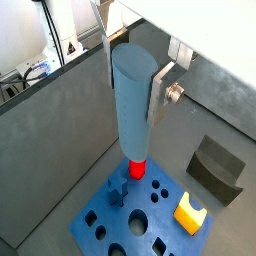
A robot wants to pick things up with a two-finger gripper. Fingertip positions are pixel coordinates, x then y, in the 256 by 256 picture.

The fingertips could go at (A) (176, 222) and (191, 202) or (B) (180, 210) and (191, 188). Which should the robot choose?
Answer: A

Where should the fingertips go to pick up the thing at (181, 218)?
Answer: [[172, 201], [204, 231]]

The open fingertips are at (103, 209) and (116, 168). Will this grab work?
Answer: Yes

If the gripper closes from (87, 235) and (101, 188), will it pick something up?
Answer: No

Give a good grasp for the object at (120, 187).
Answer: [[104, 192], [131, 188]]

